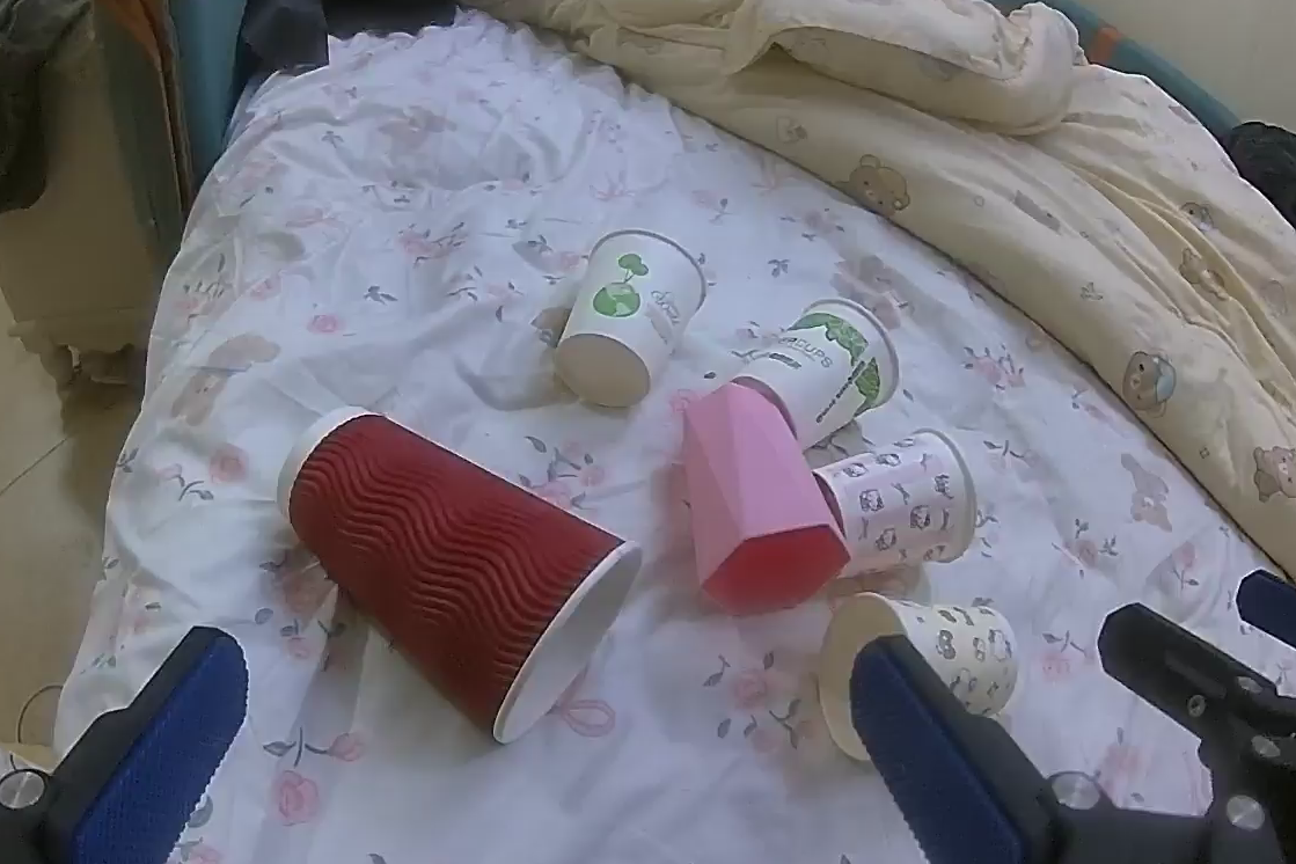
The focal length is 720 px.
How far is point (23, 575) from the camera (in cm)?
72.8
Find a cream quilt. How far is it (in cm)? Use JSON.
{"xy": [1053, 173], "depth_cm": 55.9}
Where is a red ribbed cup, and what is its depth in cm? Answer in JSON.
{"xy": [493, 591], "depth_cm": 22.0}
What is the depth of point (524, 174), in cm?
52.7
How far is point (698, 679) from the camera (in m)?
0.28
